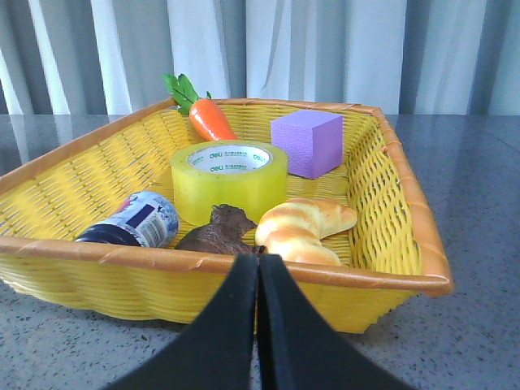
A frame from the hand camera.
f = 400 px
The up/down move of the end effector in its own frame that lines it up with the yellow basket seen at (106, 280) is 5.7cm down.
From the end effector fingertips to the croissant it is 17.9cm.
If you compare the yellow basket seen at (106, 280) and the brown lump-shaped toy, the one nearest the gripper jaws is the yellow basket.
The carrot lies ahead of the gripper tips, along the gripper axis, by 40.5cm.
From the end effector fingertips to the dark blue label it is 18.4cm.
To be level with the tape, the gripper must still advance 20.8cm.
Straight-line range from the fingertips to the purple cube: 32.7cm.
